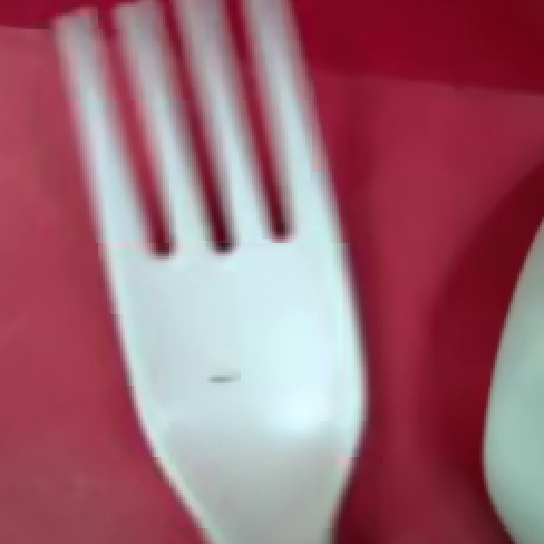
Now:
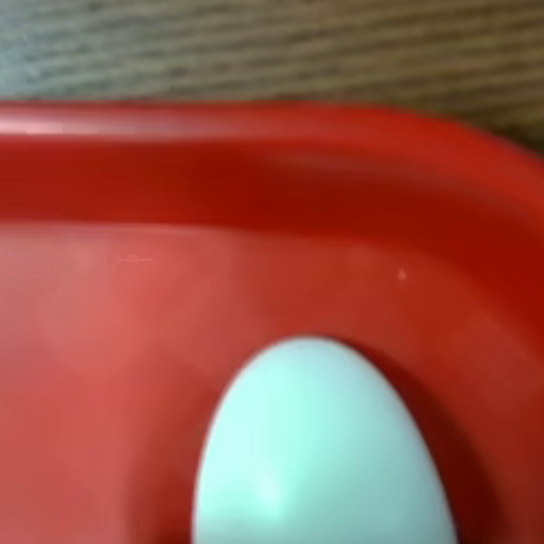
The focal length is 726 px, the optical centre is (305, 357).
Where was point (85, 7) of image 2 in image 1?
out of view
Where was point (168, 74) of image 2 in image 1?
out of view
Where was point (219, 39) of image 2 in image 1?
out of view
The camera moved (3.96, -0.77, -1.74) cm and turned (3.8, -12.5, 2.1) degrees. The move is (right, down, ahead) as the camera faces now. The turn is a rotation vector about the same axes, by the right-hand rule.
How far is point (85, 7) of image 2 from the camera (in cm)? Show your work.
Match in image 1: out of view, so can't triangulate
Depth by eye ≈ 8.9 cm
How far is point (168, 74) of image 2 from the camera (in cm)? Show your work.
Match in image 1: out of view, so can't triangulate
Depth by eye ≈ 8.9 cm
